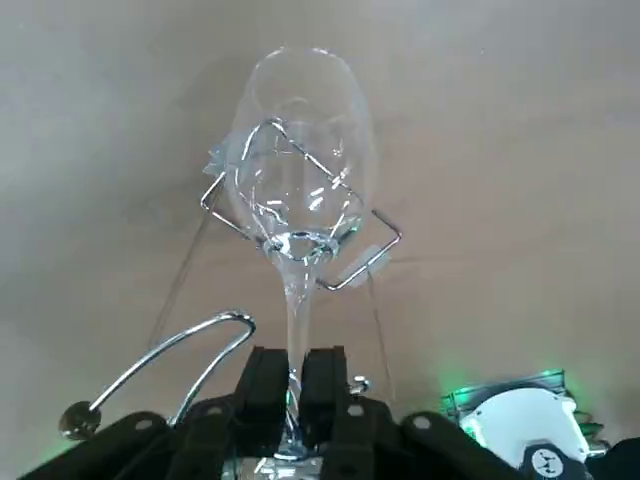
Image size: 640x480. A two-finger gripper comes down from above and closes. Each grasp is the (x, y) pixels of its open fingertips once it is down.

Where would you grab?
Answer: [[191, 371], [230, 360]]

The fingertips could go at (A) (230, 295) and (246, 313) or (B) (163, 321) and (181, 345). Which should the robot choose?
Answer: B

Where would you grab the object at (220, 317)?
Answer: [[180, 318], [198, 334]]

